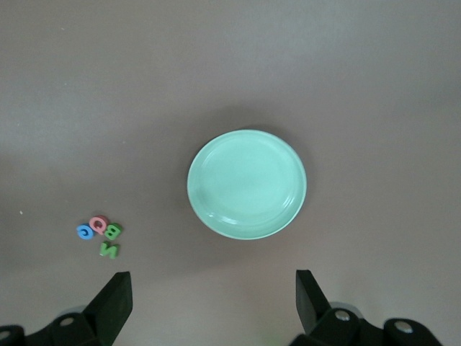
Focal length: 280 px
The straight-line distance between the gripper tips and the pale green plate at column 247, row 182 is 329 millimetres.
